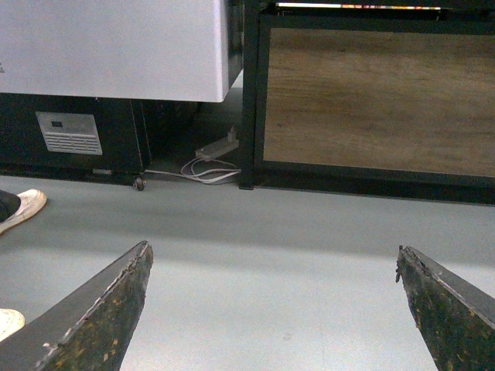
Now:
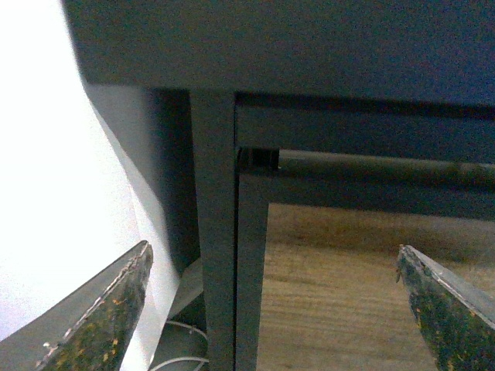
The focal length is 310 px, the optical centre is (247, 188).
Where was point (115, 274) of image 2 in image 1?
on the gripper
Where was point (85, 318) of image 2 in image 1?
on the gripper
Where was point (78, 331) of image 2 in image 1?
on the gripper
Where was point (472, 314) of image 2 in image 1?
on the gripper
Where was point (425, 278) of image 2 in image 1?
on the gripper
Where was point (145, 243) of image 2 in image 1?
on the gripper
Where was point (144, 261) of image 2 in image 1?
on the gripper
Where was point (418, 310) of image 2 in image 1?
on the gripper
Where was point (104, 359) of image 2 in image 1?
on the gripper
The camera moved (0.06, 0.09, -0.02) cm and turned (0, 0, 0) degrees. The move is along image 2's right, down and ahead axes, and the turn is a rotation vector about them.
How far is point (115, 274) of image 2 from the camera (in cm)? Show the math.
Match in image 1: it moves with the camera, so can't triangulate
Depth ≈ 8.0 cm
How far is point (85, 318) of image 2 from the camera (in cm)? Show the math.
Match in image 1: it moves with the camera, so can't triangulate
Depth ≈ 6.7 cm
